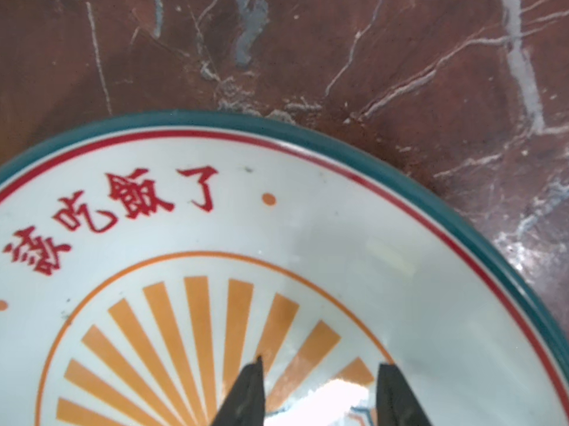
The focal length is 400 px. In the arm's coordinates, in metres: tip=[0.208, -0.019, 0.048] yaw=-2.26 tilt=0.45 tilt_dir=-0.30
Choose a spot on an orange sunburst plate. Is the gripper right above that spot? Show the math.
Orange sunburst plate: at (190, 240)
Going straight down, the gripper lands at: (323, 348)
Error right in the picture: about -0.036 m
Error up in the picture: about 0.028 m
Picture right, in the arm's axes = (cos(yaw), sin(yaw)) = (cos(-2.26), sin(-2.26)) = (-0.636, -0.772)
Picture up, in the arm's axes = (-sin(yaw), cos(yaw)) = (0.772, -0.636)
Move = error right * picture right + error up * picture up = -0.036 * (-0.636, -0.772) + 0.028 * (0.772, -0.636) = (0.045, 0.010) m
Goal = tip + move = (0.208, -0.019) + (0.045, 0.010) = (0.253, -0.009) m
Length of the move = sqrt(0.045^2 + 0.010^2) = 0.046 m
Lined up (within 0.02 m)? 0.046 >= 0.02, so no
